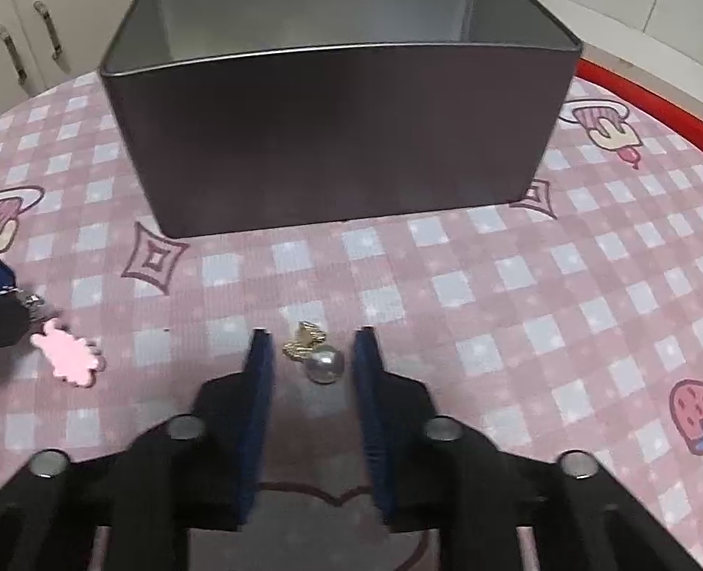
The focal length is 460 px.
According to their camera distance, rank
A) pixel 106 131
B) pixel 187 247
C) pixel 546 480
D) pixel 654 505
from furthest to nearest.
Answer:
pixel 106 131
pixel 187 247
pixel 654 505
pixel 546 480

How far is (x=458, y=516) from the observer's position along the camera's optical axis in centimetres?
6.2

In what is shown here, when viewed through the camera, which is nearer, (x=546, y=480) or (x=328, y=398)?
(x=546, y=480)

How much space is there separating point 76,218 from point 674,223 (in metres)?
0.256

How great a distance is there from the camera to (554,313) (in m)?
0.144

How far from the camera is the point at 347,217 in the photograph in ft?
0.523

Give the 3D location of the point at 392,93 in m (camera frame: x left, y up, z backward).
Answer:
(-0.012, 0.052, -0.118)

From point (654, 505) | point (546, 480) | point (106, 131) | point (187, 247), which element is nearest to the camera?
point (546, 480)

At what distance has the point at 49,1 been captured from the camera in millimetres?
462

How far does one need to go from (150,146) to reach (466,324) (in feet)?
0.359

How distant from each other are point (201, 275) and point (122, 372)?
4.2 cm

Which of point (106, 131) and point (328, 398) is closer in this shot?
point (328, 398)

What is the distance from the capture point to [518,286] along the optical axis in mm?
149

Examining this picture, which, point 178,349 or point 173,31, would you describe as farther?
point 173,31

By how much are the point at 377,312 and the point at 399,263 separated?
0.020 m

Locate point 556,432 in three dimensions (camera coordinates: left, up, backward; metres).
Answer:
(-0.062, -0.045, -0.123)

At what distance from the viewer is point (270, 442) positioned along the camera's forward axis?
0.119m

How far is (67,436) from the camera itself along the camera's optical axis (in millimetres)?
113

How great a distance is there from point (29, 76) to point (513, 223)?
0.703 metres

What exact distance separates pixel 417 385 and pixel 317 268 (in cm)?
6.4

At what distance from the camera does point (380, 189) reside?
150 millimetres

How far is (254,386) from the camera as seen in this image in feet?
0.316

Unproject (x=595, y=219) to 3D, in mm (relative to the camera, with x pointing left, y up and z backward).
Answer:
(-100, 24, -167)
